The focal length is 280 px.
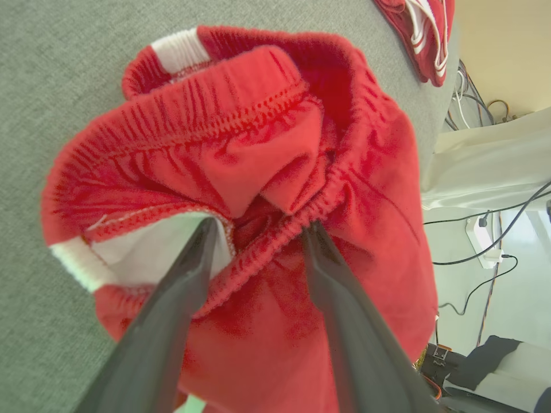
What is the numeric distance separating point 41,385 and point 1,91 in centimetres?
11.2

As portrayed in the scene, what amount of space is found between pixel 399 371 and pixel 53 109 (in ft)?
0.485

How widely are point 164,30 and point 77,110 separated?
0.212 feet

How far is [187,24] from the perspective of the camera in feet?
0.495

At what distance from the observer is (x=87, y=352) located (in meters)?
0.099

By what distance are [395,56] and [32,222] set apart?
317 millimetres

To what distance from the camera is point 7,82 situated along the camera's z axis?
0.098 m

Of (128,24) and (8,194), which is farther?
(128,24)

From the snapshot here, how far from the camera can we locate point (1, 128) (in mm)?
95

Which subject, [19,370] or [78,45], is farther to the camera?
[78,45]

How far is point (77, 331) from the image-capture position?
98 millimetres

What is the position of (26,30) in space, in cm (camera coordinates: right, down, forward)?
(-10.3, -7.3, 10.5)

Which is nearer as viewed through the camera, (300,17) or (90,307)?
(90,307)

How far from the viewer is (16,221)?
0.305ft

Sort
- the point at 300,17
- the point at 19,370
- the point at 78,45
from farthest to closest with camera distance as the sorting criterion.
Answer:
1. the point at 300,17
2. the point at 78,45
3. the point at 19,370

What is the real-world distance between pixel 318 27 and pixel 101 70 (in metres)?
0.170

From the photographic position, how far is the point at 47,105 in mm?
105

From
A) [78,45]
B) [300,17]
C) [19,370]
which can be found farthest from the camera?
[300,17]

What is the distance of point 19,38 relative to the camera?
0.103m

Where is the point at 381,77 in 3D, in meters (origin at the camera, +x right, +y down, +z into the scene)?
(0.097, -0.118, 0.265)

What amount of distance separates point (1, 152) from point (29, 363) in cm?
7.8

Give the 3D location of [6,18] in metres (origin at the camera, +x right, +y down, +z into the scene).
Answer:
(-0.109, -0.077, 0.102)

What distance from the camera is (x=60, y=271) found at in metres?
0.098
